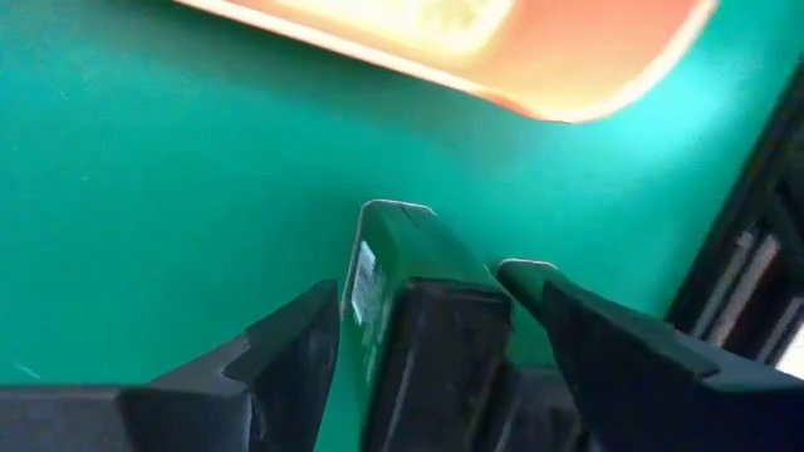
[INFO] fingertip-to-dark green rectangular box located at (408, 301) distance (centimetres): 1.6
